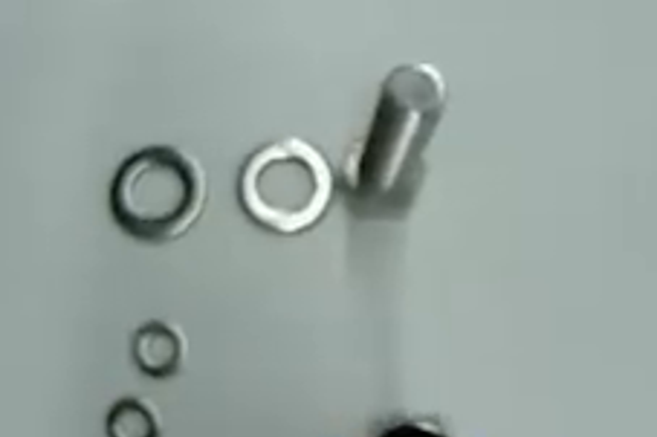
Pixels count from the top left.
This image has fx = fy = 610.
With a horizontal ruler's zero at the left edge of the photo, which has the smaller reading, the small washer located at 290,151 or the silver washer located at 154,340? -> the silver washer
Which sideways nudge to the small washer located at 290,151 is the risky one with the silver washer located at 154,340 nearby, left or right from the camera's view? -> left
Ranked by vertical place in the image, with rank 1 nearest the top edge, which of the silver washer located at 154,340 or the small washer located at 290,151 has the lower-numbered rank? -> the small washer
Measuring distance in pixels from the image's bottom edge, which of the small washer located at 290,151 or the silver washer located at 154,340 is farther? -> the small washer
